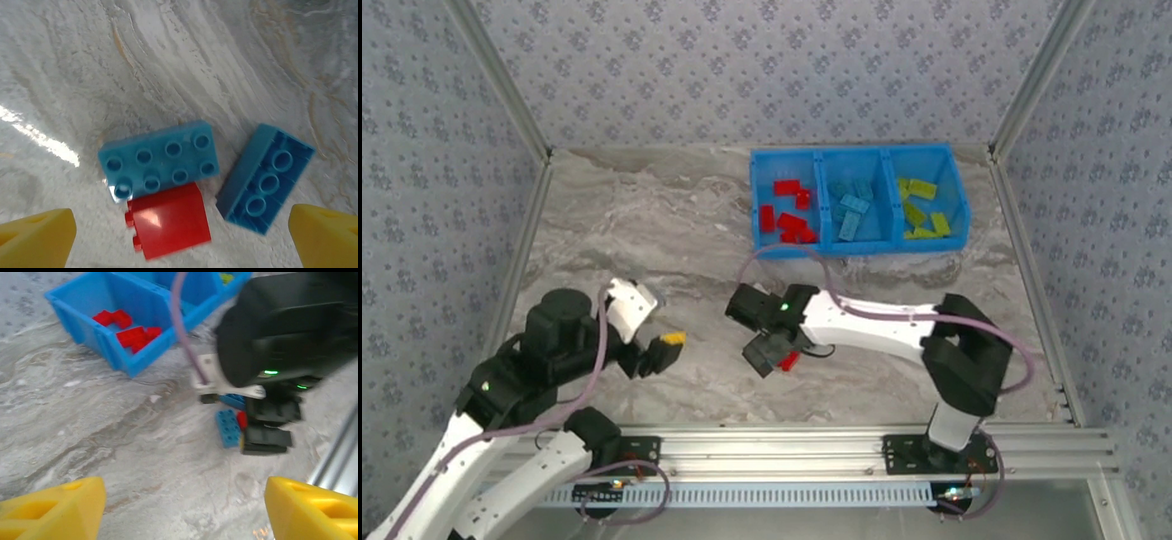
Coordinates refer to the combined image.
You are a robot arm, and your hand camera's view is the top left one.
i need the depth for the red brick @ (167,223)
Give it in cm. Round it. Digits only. 12
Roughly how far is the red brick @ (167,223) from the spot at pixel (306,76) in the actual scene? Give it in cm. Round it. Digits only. 13
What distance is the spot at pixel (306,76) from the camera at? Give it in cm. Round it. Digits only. 15
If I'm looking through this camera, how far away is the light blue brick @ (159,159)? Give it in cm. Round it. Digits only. 12
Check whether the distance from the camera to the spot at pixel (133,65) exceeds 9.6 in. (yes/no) No.
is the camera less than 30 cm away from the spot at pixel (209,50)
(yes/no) Yes.
